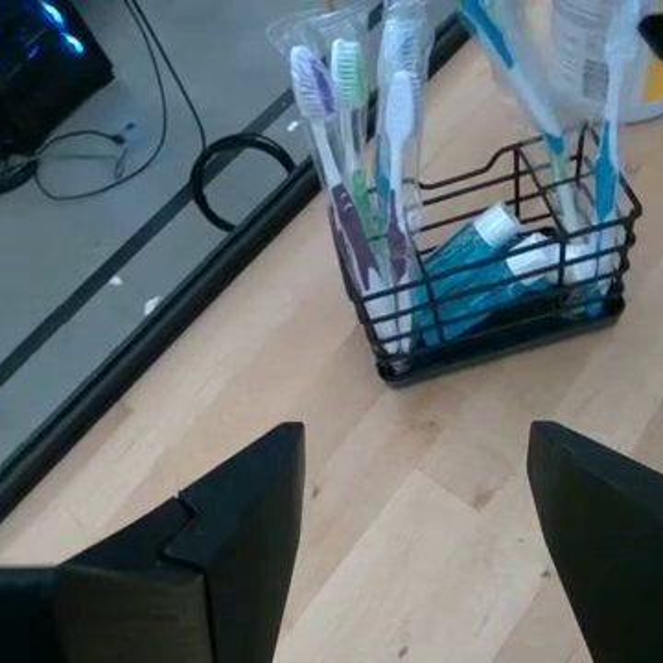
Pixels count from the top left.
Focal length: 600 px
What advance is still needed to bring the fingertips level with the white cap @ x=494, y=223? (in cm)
25

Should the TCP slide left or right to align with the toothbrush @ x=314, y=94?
left

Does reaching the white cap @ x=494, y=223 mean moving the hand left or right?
right

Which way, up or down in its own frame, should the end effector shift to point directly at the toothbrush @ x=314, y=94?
up

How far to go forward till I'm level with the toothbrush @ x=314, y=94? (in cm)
18

